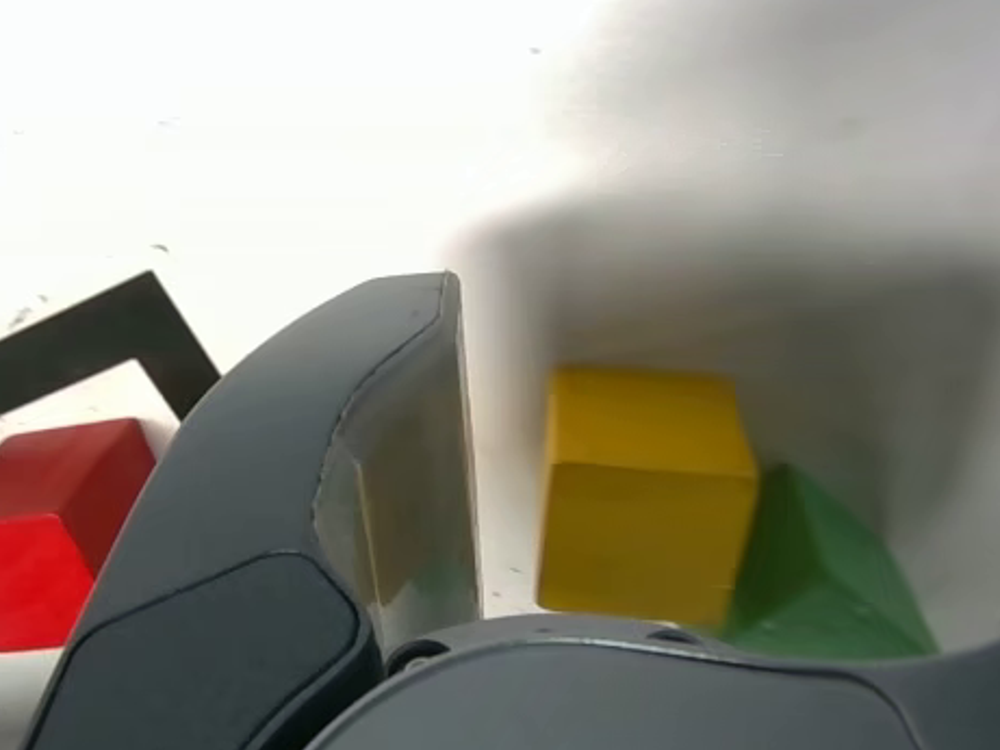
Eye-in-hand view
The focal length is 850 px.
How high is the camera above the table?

It's 17.8 cm up.

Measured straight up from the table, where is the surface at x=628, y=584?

Its height is 4.2 cm.

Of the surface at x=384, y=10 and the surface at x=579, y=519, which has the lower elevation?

The surface at x=384, y=10 is lower.

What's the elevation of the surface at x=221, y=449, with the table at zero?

Its height is 10.8 cm.

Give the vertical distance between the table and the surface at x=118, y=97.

Its height is 0.0 cm.

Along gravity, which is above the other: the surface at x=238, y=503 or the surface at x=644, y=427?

It's the surface at x=238, y=503.

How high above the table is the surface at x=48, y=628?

Its height is 4.1 cm.

